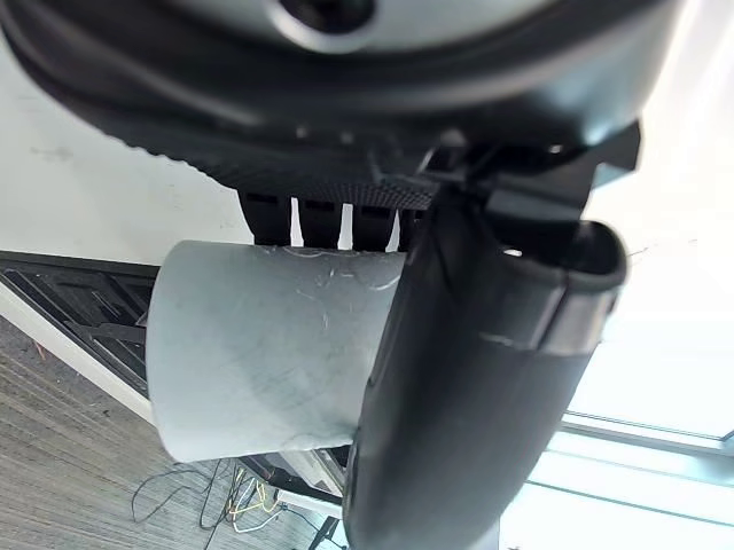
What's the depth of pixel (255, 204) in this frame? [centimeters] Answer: Maybe 11.2 centimeters.
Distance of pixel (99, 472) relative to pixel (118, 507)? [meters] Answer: Roughly 0.120 meters.
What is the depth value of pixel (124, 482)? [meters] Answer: Pixel (124, 482) sits about 0.874 meters away.
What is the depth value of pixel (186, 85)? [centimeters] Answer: Around 4.4 centimeters.
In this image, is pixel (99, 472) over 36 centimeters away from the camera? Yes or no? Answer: Yes.
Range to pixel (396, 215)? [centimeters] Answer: It's roughly 12.6 centimeters from the lens.
